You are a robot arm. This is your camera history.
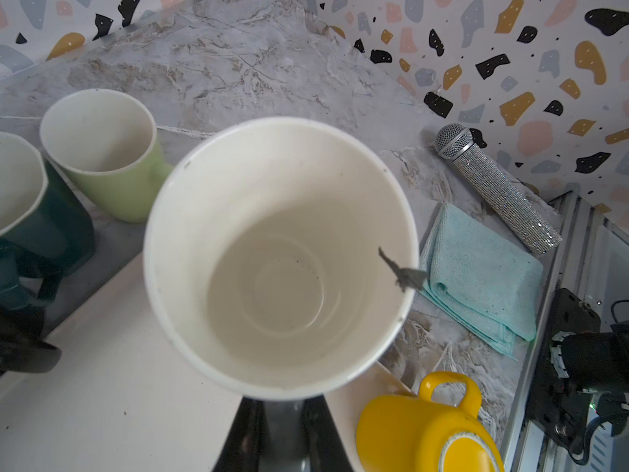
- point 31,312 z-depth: 200 mm
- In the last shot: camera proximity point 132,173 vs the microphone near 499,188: Point 132,173
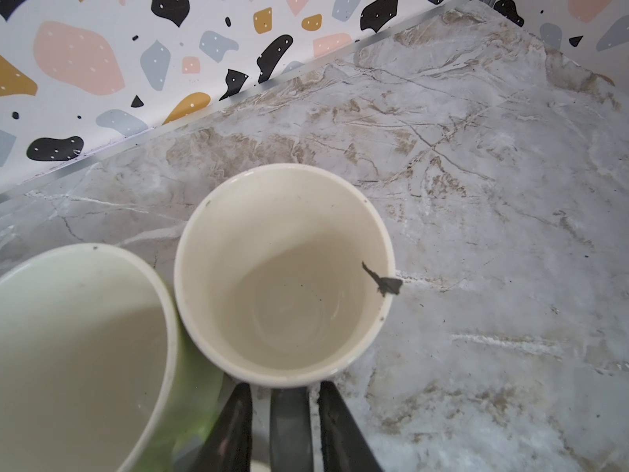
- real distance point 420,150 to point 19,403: 302 mm
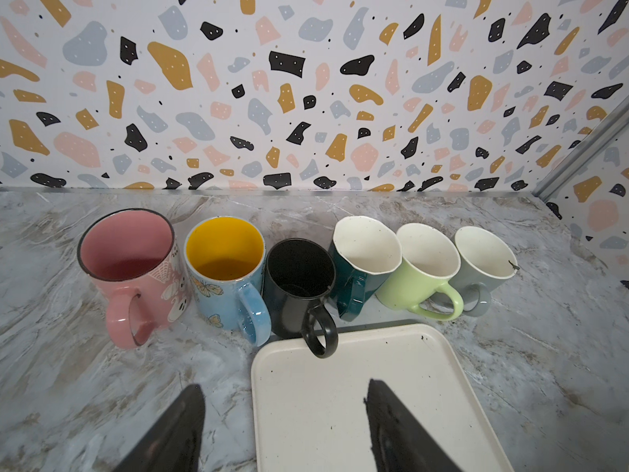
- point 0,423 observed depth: 222 mm
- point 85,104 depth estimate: 356 mm
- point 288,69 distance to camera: 399 mm
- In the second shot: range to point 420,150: 260 mm
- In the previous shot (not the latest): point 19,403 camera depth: 87 mm
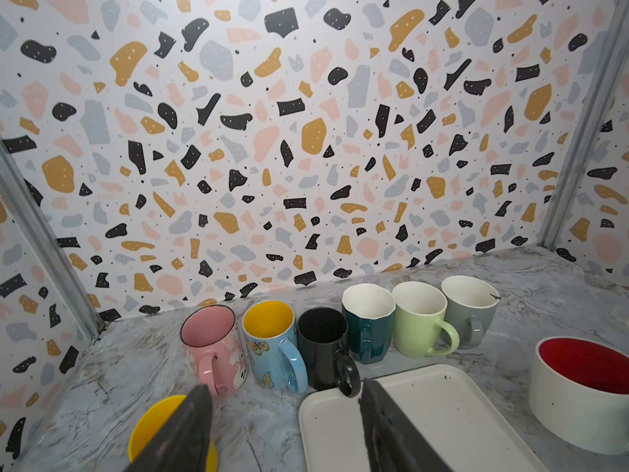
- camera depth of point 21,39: 387 mm
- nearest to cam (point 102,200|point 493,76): Point 102,200
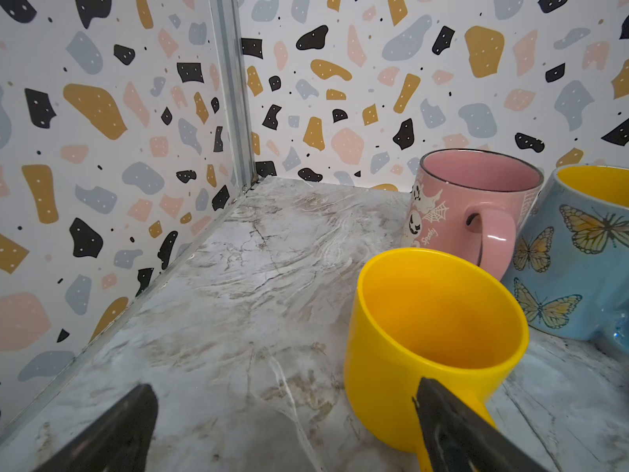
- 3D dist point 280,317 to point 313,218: 179 mm
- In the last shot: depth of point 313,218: 401 mm
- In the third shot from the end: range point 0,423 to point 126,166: 356 mm
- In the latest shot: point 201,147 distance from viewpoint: 423 mm
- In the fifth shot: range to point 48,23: 215 mm
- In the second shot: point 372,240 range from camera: 100 mm
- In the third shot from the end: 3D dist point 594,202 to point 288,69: 721 mm
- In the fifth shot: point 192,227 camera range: 424 mm
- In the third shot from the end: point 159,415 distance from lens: 258 mm
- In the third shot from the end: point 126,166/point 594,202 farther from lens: Point 594,202
